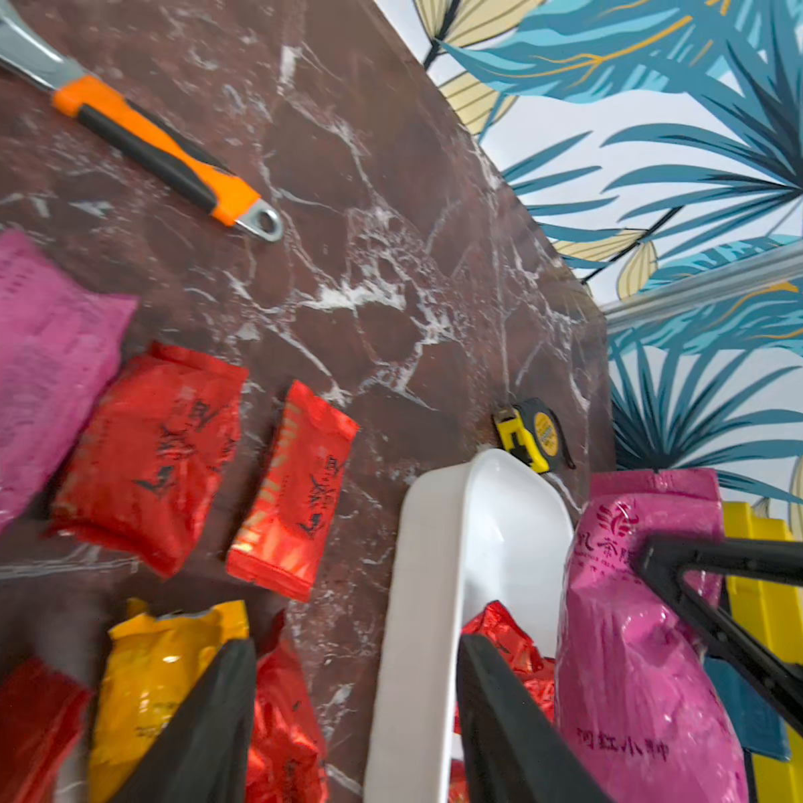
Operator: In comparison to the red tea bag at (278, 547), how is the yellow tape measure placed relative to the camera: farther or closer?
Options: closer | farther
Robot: farther
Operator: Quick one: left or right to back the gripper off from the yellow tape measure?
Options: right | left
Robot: left
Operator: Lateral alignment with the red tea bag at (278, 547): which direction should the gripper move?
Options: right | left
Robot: left
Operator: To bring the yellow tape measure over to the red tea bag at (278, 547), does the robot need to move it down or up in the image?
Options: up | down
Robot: down
